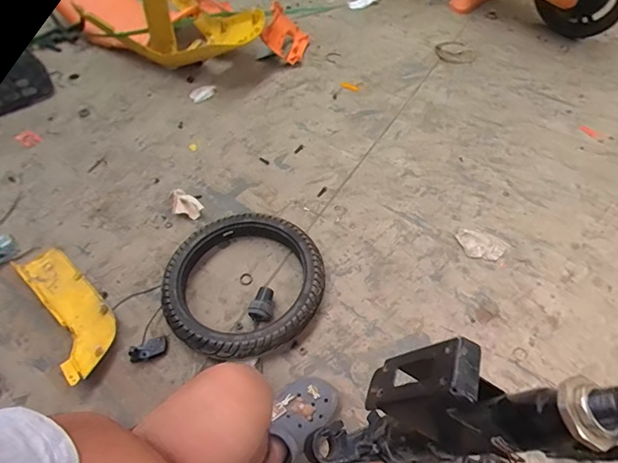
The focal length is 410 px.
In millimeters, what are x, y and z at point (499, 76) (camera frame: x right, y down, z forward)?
(673, -547, 1449)

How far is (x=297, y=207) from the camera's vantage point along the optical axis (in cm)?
111.6

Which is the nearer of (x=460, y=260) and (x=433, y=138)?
(x=460, y=260)

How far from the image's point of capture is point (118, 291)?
951 mm

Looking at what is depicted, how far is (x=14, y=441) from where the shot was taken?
0.977ft

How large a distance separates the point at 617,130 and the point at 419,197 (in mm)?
718

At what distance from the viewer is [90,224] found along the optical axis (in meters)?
1.03

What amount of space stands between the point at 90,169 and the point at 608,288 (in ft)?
4.38

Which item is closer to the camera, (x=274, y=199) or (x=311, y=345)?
(x=311, y=345)

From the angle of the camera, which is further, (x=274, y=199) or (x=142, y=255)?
(x=274, y=199)

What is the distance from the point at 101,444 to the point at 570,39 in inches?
77.71

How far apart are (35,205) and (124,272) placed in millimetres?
315

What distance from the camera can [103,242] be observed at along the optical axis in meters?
1.00

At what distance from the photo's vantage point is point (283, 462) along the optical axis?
28.06 inches

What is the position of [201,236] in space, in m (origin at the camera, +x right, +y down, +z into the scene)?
(-0.255, 0.012, 0.979)

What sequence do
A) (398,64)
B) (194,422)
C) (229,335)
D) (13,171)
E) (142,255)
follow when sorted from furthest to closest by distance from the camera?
1. (398,64)
2. (13,171)
3. (142,255)
4. (229,335)
5. (194,422)

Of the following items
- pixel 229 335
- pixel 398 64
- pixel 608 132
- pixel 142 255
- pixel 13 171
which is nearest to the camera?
pixel 229 335

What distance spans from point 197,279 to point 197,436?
603 mm

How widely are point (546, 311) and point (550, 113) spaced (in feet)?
2.42

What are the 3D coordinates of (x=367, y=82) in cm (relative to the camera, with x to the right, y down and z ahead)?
(20.4, -52.1, 143.2)

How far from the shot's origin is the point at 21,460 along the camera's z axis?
0.29m

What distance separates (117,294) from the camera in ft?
3.10

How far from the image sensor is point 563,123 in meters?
1.31
